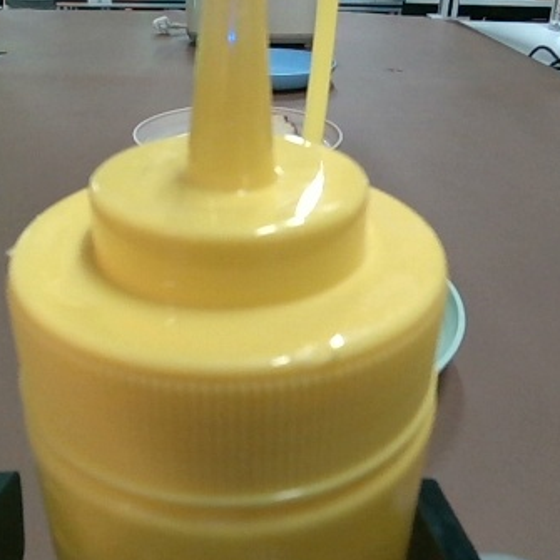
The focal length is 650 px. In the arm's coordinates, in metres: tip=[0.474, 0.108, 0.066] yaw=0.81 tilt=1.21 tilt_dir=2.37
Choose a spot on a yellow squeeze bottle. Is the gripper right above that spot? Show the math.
Yellow squeeze bottle: at (226, 308)
Spot straight below the gripper: below the image
Error right in the image ≈ 0.006 m
Error up in the image ≈ -0.054 m, ignoring height (the point only appears above the landing spot because of the viewpoint)
Image right, in the arm's axes = (cos(yaw), sin(yaw)) = (cos(0.81), sin(0.81)) = (0.689, 0.724)
Image up, in the arm's axes = (-sin(yaw), cos(yaw)) = (-0.724, 0.689)
Move = error right * image right + error up * image up = 0.006 * (0.689, 0.724) + (-0.054) * (-0.724, 0.689) = (0.043, -0.033) m
Target = tip + move = (0.474, 0.108) + (0.043, -0.033) = (0.517, 0.075) m
Length of the move = sqrt(0.043^2 + (-0.033)^2) = 0.054 m
Lined up (within 0.02 m)? 0.054 >= 0.02, so no
